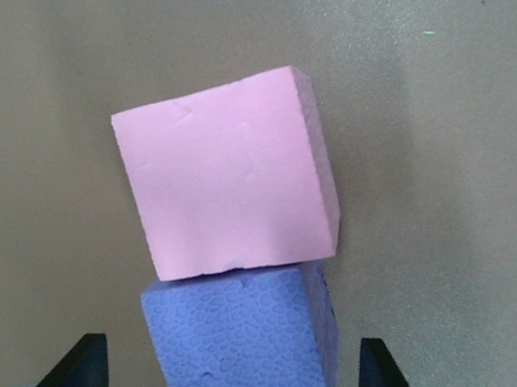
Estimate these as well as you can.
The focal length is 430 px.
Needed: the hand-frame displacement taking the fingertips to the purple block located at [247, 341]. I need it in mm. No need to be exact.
Right by 6 millimeters; up by 15 millimeters; back by 17 millimeters

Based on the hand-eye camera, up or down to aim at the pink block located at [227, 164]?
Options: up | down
up

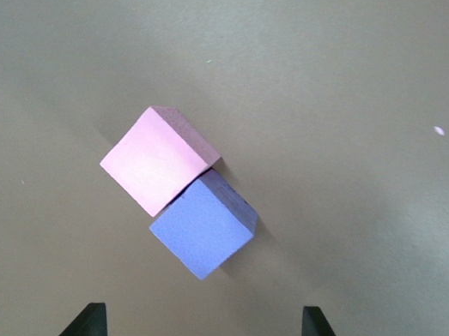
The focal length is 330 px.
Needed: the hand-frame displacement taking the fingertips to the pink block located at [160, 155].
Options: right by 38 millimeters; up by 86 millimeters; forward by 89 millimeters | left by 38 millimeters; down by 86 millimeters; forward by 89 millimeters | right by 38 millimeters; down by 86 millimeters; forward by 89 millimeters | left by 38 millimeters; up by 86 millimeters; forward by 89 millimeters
left by 38 millimeters; up by 86 millimeters; forward by 89 millimeters

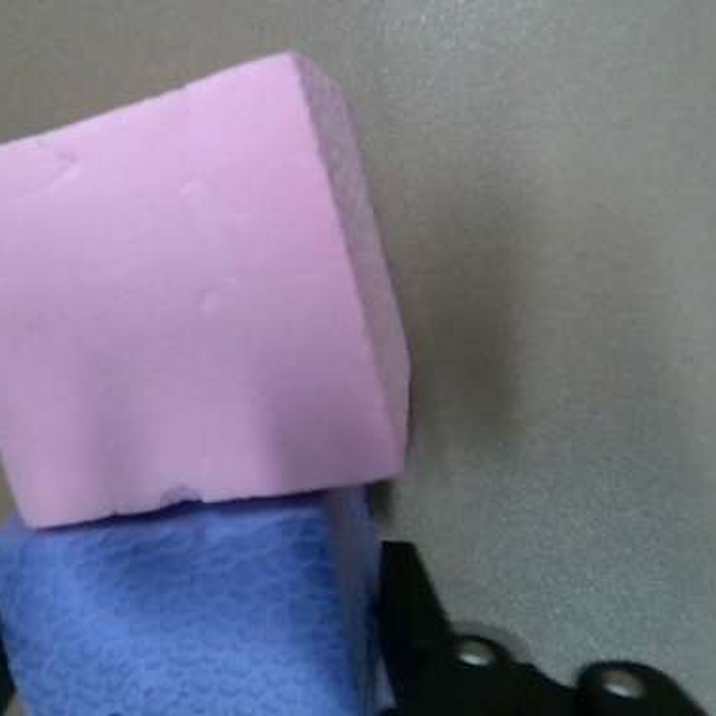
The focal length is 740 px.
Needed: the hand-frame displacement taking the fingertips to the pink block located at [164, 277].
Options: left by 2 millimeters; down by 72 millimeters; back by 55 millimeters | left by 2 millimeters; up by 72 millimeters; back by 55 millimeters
left by 2 millimeters; up by 72 millimeters; back by 55 millimeters

